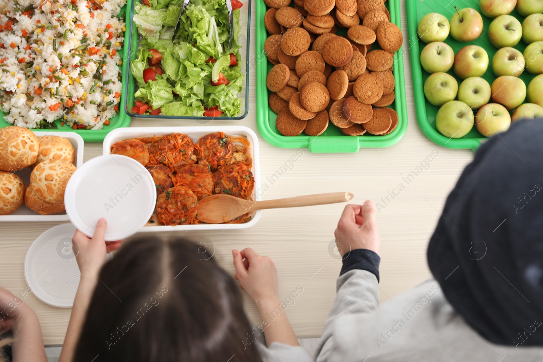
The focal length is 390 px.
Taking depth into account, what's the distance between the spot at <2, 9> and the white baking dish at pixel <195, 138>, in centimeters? 45.8 cm
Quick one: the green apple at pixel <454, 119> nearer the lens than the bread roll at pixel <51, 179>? no
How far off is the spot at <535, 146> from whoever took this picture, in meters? 0.286 m
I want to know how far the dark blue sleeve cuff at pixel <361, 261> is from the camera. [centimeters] 62.7 cm
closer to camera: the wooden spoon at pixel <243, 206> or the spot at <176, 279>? the spot at <176, 279>
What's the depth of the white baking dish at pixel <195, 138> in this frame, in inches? 28.6 in
